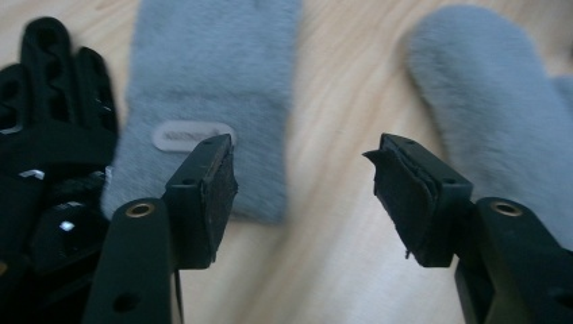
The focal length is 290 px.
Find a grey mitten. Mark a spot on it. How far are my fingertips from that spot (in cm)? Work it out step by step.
Where the fingertips would meet: at (313, 178), depth ≈ 11.2 cm
Grey mitten: at (215, 87), depth ≈ 17.4 cm
Ahead = object depth − fingertip depth = 17.4 − 11.2 = 6.2 cm
Right of the fingertips ≈ -5.2 cm
Down from the fingertips ≈ -5.1 cm
Total distance = √(ahead² + right² + down²) = √(6.2² + (-5.2)² + (-5.1)²) = 9.6 cm
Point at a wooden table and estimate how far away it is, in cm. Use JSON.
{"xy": [338, 257], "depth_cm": 14.9}
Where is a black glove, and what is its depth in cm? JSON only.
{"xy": [47, 135], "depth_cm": 15.0}
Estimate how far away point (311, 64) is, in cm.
19.5
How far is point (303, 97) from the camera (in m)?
0.184
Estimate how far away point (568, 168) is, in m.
0.143
